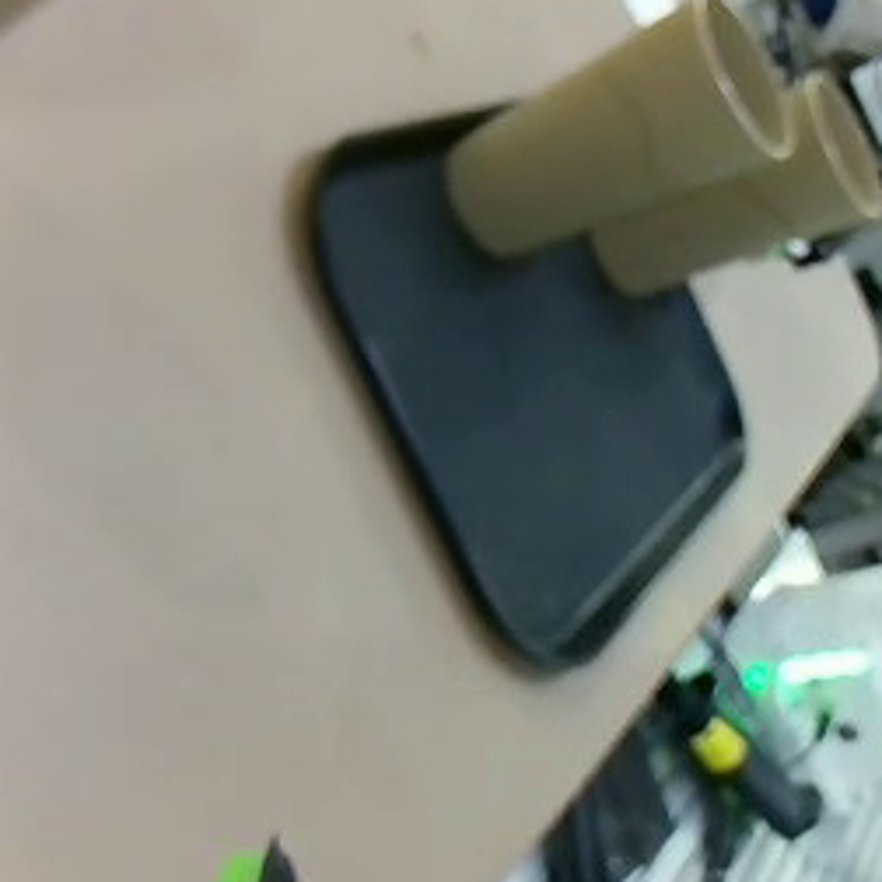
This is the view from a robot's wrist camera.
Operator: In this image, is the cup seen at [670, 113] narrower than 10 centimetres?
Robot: yes
